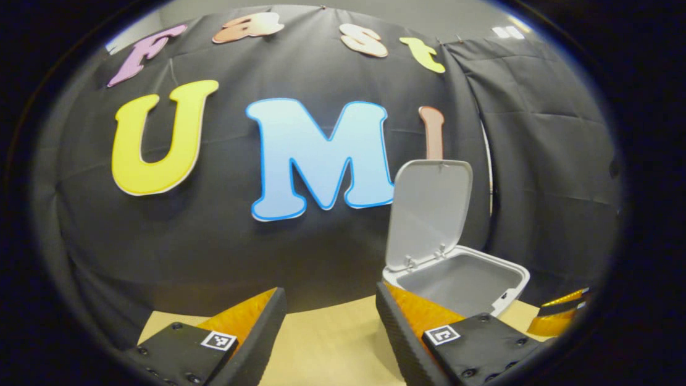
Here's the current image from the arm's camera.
Query: Guess how far the spot at pixel (334, 59) is from the lens. Use cm. No need to be exact.
Result: ~50 cm.
Query: I need to know: is the spot at pixel (339, 215) over 40 cm from the camera? (Y/N)
Result: Y.
Query: how far away is the spot at pixel (194, 294) from the camera in this shot
Use cm. No need to be exact.
Result: ~35 cm.
Query: What depth would a depth sensor at the camera report for the spot at pixel (307, 157) in cm? No need to be exact.
Result: ~46 cm.
